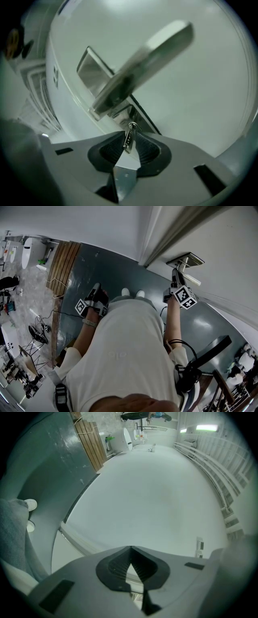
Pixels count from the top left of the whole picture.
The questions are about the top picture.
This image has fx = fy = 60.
The metal plate at pixel [93, 66] and pixel [91, 63] sit about 0.010 m from each other.
The camera is separated from pixel [130, 50] by 0.083 m.
The scene depth at pixel [153, 79] is 0.093 m.
The metal plate at pixel [93, 66] has a depth from the camera of 0.101 m.
The range offset of pixel [166, 132] beyond pixel [161, 84] is 0.032 m.
Measured point to point, pixel [130, 50] and pixel [166, 132] are 0.184 m apart.
The direct distance between pixel [153, 79] and pixel [161, 84] works out to 0.014 m.
The z-distance from the camera to pixel [153, 102] is 0.107 m.
